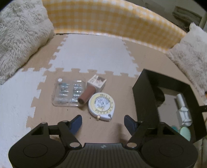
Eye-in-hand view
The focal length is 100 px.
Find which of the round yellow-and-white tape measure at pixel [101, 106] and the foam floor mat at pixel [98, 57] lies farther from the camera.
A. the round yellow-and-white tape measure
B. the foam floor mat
B. the foam floor mat
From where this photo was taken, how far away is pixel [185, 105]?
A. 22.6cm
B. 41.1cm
A. 22.6cm
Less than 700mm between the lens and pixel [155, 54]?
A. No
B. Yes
B. Yes
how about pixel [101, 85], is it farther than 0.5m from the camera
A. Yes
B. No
B. No
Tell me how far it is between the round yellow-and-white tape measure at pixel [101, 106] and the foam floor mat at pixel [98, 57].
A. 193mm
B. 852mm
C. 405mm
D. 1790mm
A. 193mm
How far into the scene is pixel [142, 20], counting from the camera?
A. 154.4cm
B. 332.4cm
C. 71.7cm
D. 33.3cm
D. 33.3cm
